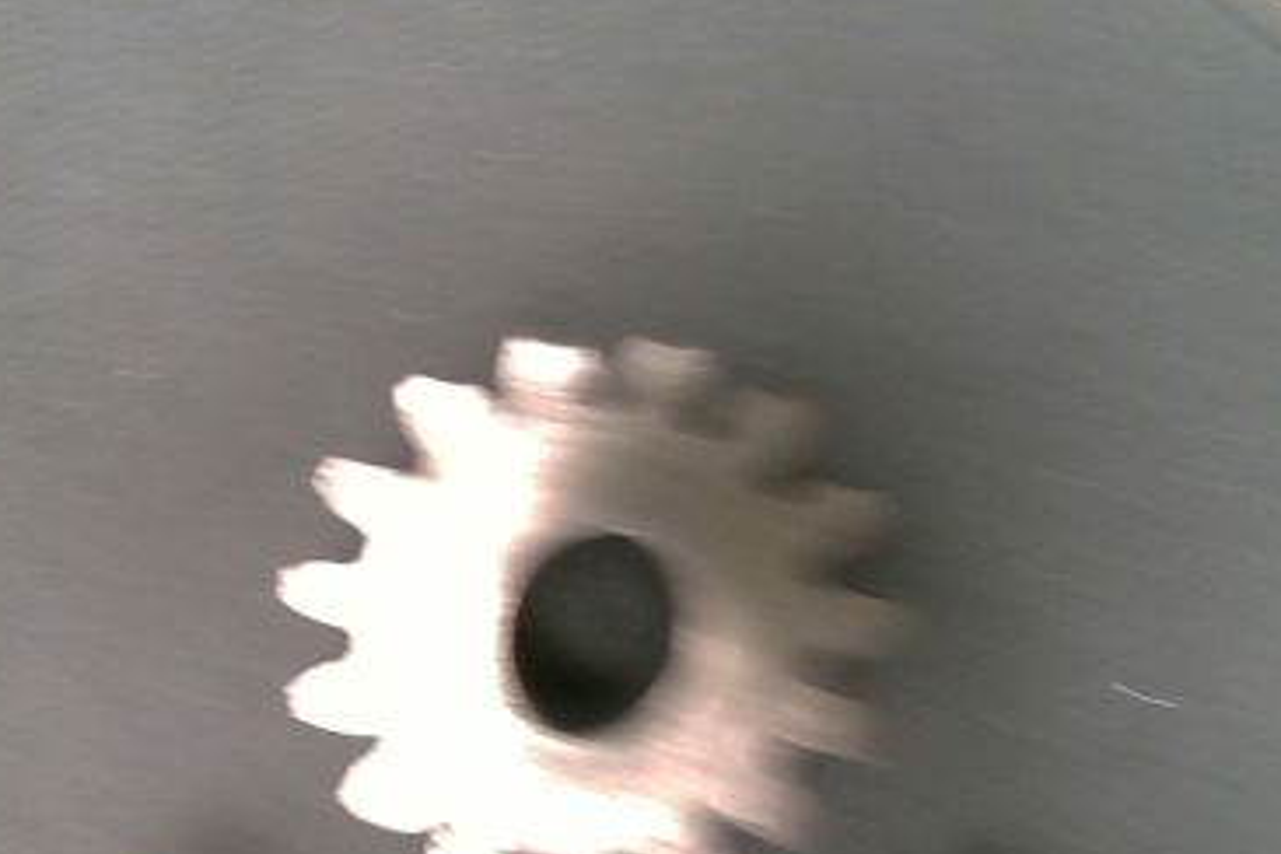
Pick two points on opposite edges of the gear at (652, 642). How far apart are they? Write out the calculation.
True size ≈ 3.8 cm
Opposite edges: (359, 558), (847, 698)
Size in the image = √((847 - 359)² + (698 - 558)²) = 508 px
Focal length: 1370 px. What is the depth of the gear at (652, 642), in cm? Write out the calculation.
Distance = focal length × true size / size in the image = 1370 × 3.8 / 508 = 10.2 cm
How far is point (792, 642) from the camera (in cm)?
10.1
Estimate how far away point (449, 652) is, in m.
0.101
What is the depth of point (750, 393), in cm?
11.4
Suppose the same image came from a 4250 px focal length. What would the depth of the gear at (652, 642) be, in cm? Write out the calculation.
Distance = focal length × true size / size in the image = 4250 × 3.8 / 508 = 31.8 cm
